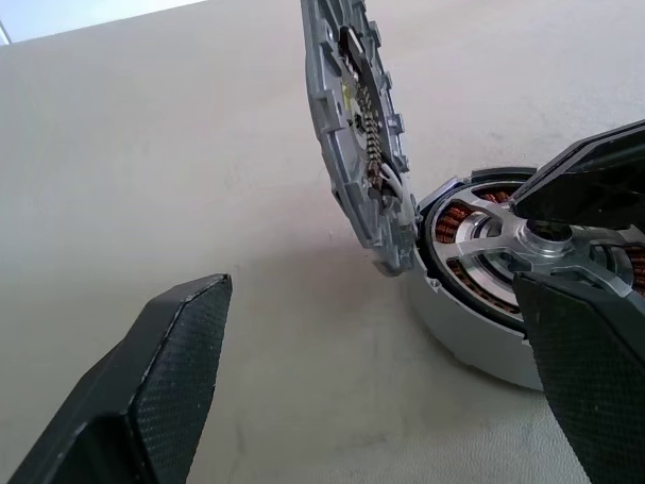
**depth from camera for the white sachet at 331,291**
I can't spot any white sachet.

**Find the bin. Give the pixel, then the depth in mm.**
No bin in view, so I can't say.

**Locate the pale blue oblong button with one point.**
I don't see the pale blue oblong button anywhere in the frame.

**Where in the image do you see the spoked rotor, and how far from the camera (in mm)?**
545,242, 136 millimeters

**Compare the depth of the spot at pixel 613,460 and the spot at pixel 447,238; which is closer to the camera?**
The spot at pixel 613,460

